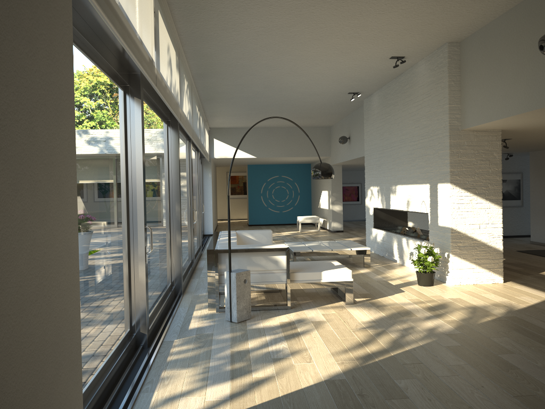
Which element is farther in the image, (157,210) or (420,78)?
(420,78)

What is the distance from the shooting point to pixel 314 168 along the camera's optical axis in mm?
5607

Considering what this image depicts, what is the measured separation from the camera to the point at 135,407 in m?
2.73

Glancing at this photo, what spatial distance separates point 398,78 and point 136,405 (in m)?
6.44

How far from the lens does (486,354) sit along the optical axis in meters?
3.48

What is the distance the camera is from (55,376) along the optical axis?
161 cm

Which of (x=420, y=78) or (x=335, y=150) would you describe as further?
(x=335, y=150)

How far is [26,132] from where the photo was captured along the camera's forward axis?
4.68ft

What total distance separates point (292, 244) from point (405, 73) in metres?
3.35

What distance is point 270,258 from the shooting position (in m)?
4.97

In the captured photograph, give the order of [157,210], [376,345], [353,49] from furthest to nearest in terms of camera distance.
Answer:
[353,49] → [157,210] → [376,345]

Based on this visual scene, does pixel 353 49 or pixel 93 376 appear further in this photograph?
pixel 353 49

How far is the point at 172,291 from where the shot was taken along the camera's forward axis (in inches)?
215

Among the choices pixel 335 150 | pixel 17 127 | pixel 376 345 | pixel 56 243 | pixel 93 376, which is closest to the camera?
pixel 17 127

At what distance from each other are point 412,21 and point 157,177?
3217mm

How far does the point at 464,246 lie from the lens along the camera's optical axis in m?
5.96

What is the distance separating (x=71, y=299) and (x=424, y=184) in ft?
18.9

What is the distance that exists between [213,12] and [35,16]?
3.50 meters

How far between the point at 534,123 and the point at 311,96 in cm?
442

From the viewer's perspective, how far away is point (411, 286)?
595cm

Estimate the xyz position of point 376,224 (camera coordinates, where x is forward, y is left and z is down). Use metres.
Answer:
(9.16, -2.02, 0.51)

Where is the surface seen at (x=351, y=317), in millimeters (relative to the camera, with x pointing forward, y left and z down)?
(4551, -757, 1149)

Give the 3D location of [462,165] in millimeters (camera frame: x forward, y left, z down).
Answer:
(5946, -2390, -416)
